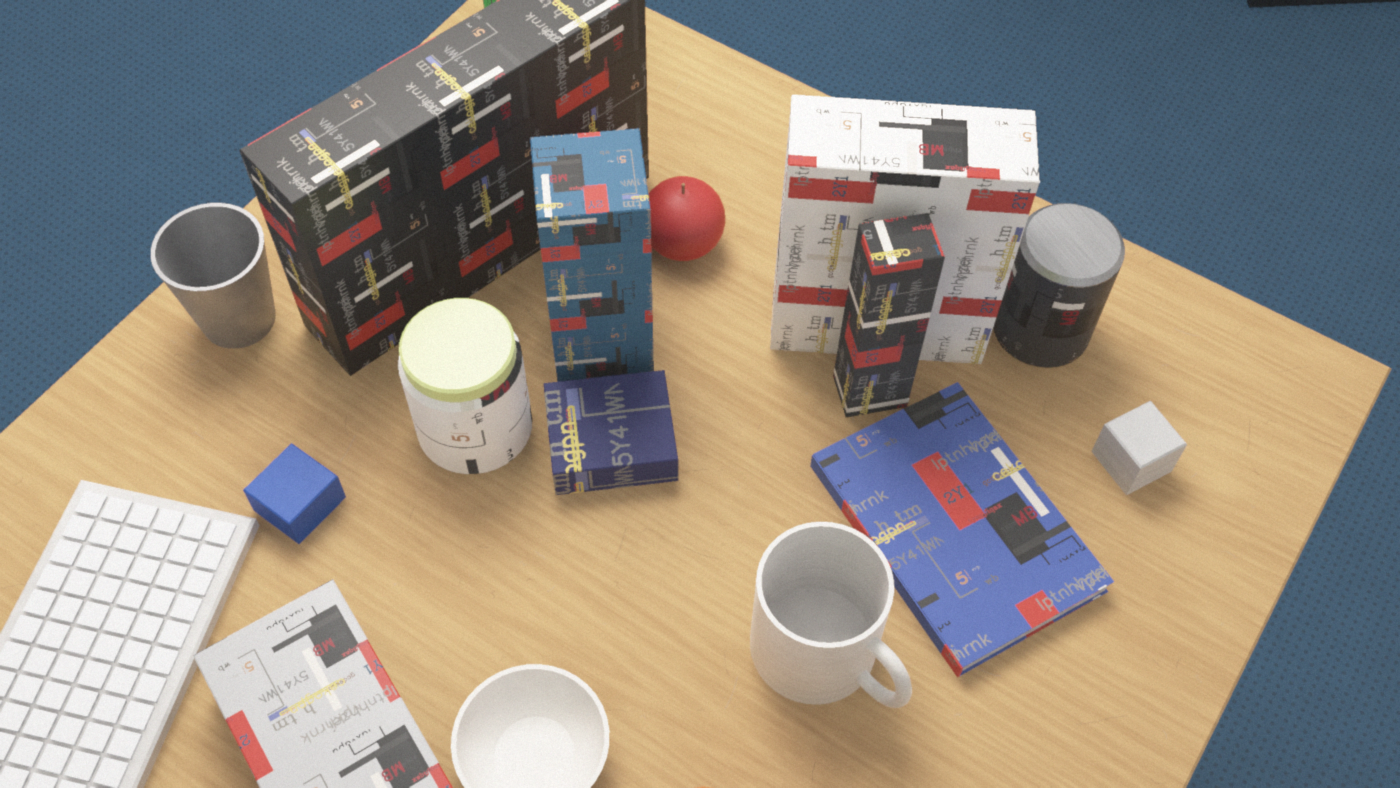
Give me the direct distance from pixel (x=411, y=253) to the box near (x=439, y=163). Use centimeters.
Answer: 7.7 cm
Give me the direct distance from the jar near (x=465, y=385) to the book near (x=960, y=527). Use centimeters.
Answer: 35.0 cm
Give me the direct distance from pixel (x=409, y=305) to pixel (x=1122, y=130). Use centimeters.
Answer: 148.7 cm
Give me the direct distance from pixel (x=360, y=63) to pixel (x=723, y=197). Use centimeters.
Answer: 129.1 cm
